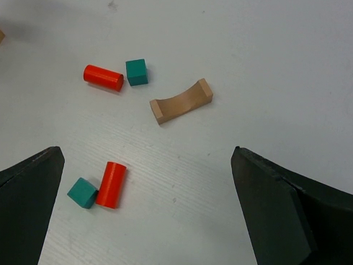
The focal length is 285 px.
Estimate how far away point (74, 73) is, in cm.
40.4
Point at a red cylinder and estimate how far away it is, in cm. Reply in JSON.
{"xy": [104, 77], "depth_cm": 36.8}
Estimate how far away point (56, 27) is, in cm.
43.8
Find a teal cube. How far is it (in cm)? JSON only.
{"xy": [137, 72], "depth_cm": 36.5}
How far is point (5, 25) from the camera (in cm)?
45.3
